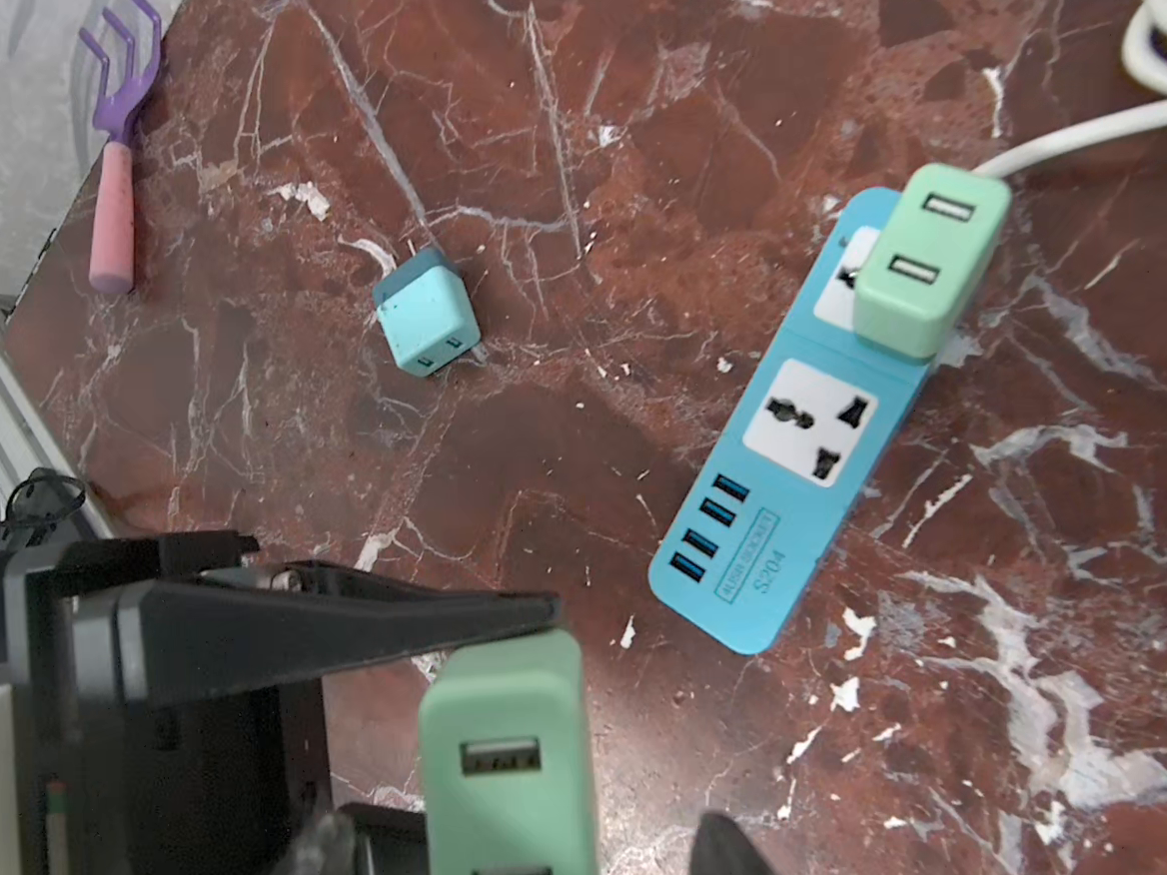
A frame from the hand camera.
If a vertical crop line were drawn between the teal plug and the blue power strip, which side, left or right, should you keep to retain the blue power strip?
right
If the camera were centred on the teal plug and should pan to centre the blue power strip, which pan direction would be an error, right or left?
left
